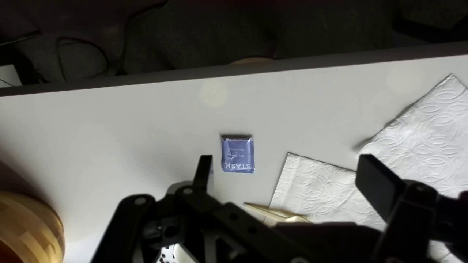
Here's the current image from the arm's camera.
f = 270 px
Is the blue tea packet's width bigger than 0.1m? (yes/no)
No.
i need the depth for the blue tea packet
A rough figure will do.
0.50m.
